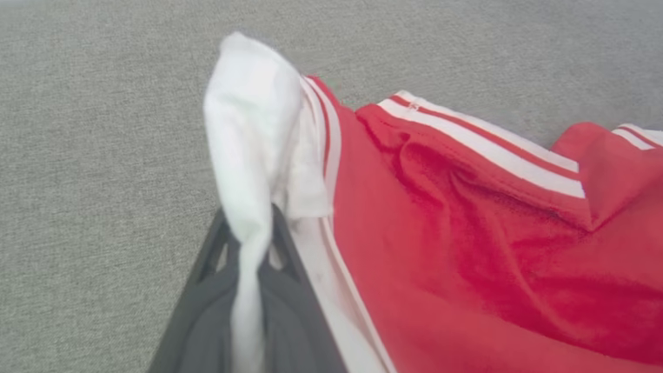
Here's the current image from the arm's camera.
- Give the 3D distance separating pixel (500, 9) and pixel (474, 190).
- 215 mm
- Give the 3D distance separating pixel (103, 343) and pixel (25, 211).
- 78 mm
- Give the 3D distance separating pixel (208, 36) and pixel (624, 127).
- 265 mm
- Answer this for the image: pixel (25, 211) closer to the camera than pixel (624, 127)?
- yes
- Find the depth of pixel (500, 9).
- 361 mm
